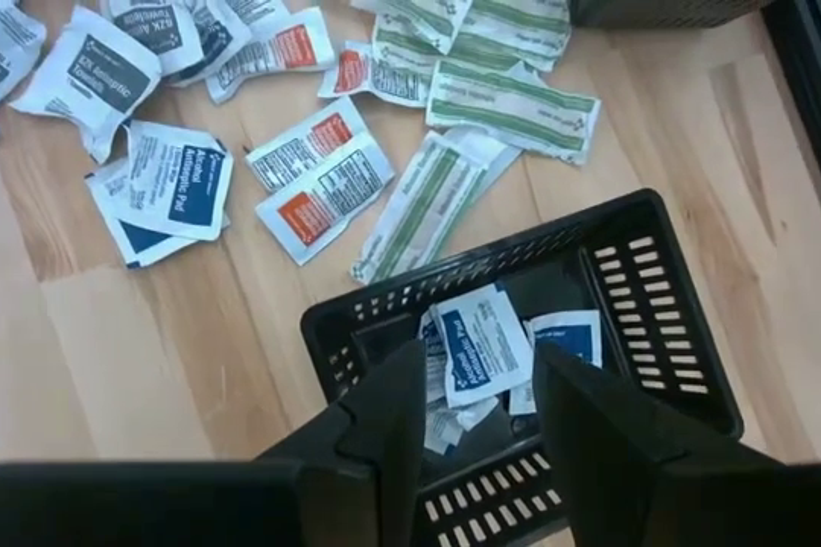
Query: Moving a pointer rightward across the image, is the pale sachet at (96,76) reached after the blue-marked antiseptic pad packet at (485,341)?
Result: No
Query: Which of the blue-marked antiseptic pad packet at (485,341) or the pale sachet at (96,76) would come nearer the other if slid leftward in the camera's view?
Result: The blue-marked antiseptic pad packet
Query: Calling sorted(objects, key=lambda o: o.y) on pixel coordinates with y pointing down, which is first, the pale sachet at (96,76) or the blue-marked antiseptic pad packet at (485,341)?
Result: The pale sachet
